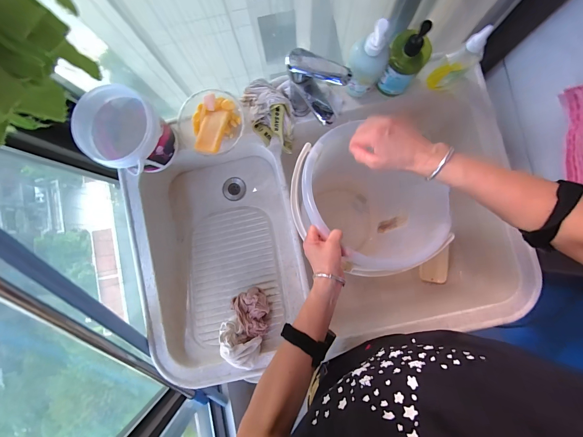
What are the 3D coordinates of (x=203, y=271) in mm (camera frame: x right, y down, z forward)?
(-219, 133, 683)

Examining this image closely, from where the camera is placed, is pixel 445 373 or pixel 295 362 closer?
pixel 445 373

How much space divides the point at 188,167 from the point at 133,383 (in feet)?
2.799

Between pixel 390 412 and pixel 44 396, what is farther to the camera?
pixel 44 396

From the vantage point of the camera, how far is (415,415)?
225 mm

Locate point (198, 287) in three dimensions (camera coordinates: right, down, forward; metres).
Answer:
(-0.230, 0.171, 0.674)

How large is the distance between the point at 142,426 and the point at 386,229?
0.781 m

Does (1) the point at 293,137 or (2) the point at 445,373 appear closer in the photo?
(2) the point at 445,373

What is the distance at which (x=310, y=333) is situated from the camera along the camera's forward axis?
0.405 meters

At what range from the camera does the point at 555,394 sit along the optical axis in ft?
0.627

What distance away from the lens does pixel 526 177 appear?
12.41 inches

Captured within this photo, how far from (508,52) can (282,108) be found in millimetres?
519

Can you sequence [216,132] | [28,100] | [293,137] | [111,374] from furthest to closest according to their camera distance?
[111,374], [293,137], [216,132], [28,100]

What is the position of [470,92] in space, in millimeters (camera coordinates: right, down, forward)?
(386, -272, 591)

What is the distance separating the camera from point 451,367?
247mm

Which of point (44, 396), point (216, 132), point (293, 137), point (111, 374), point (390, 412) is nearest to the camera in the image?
point (390, 412)

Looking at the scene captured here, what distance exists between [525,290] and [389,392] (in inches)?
20.24

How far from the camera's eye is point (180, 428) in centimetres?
94.9

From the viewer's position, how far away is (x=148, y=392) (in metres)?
1.051

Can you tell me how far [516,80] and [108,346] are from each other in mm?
1016

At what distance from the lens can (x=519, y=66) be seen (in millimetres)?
590

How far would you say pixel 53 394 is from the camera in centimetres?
78.2

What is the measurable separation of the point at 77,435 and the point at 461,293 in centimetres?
120.8
